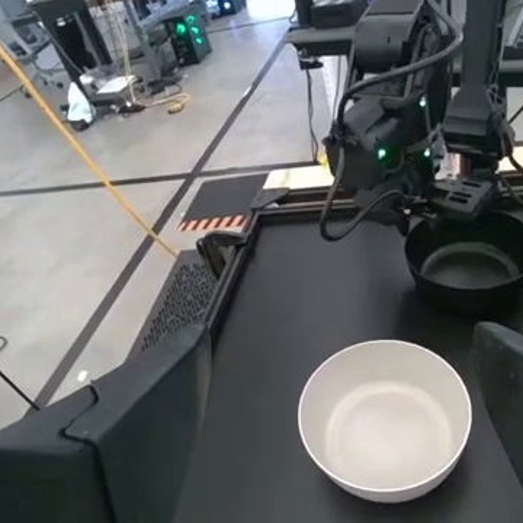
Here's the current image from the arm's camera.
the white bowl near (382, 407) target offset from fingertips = 7.5 centimeters to the right, then 25.7 centimeters down, then 32.3 centimeters forward
